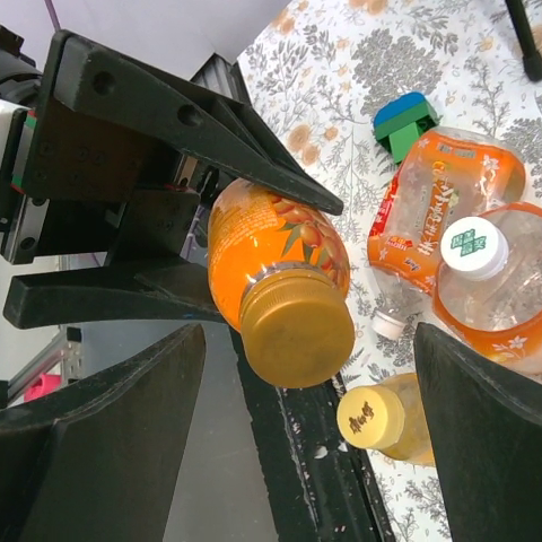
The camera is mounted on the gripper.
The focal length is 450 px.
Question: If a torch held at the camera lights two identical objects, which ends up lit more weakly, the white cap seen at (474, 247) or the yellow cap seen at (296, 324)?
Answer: the white cap

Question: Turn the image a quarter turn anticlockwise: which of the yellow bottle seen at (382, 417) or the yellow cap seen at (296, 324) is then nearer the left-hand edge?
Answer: the yellow cap

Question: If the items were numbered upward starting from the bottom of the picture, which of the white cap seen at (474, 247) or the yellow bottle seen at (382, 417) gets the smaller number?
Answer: the yellow bottle

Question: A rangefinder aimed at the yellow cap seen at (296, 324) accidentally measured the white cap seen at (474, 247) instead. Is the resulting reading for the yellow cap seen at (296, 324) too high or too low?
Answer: too high

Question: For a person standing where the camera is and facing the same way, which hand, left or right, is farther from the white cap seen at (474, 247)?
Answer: left

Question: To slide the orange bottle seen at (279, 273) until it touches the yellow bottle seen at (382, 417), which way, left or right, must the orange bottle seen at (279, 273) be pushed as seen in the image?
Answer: right

